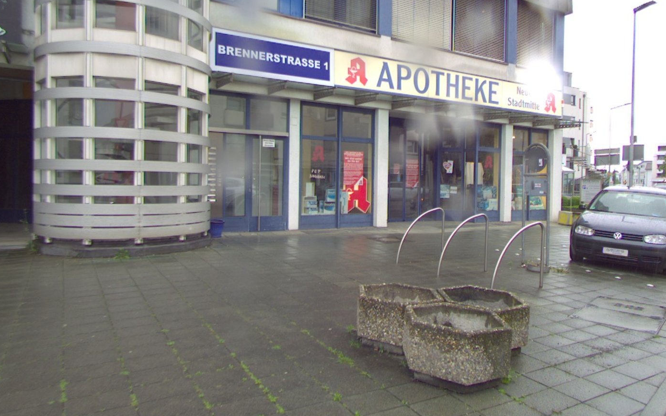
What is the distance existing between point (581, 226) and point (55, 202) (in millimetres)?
9571

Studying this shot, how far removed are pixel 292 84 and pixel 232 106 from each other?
1970 millimetres

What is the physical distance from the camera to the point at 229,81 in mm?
10320

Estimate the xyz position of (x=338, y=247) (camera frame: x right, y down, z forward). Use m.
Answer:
(0.11, 0.72, 9.21)

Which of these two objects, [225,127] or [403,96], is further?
[403,96]

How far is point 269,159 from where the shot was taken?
12.7 metres

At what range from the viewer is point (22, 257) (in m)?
7.32

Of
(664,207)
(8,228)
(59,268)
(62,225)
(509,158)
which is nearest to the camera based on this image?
(59,268)

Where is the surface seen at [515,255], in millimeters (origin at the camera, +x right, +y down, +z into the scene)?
(3437, 861, 8876)

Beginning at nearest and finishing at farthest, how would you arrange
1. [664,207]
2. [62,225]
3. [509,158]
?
[62,225], [664,207], [509,158]

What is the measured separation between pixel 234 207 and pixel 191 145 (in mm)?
2681

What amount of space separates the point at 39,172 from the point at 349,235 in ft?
20.0

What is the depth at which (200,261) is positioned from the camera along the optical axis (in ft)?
24.0

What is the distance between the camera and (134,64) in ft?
24.5

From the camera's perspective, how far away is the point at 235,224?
10.7 m

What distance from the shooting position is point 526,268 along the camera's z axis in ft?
25.3

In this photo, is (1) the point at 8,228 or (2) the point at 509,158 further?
(2) the point at 509,158

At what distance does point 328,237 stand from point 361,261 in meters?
2.76

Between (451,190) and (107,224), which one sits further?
(451,190)

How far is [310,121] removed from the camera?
1399 cm

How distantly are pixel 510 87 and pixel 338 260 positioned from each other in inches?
383

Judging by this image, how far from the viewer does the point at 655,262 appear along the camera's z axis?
7678 millimetres

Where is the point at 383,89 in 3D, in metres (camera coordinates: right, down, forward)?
(1.31, -2.93, 12.10)
